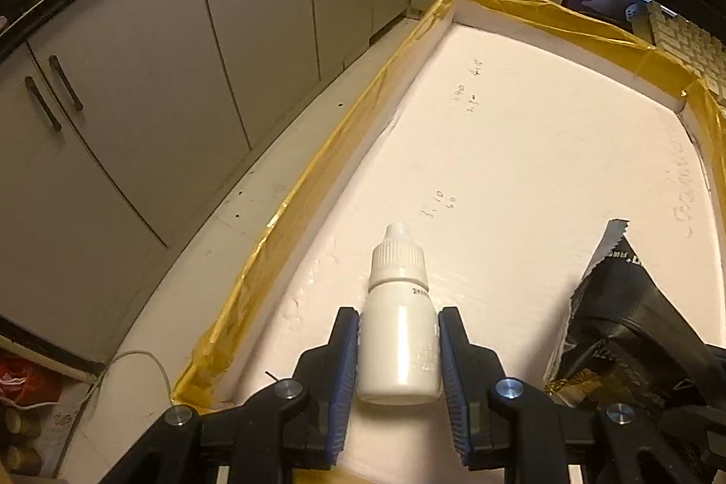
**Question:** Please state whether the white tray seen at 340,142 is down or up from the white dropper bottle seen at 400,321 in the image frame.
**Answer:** up

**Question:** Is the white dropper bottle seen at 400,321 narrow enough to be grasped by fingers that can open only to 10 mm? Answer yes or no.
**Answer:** no

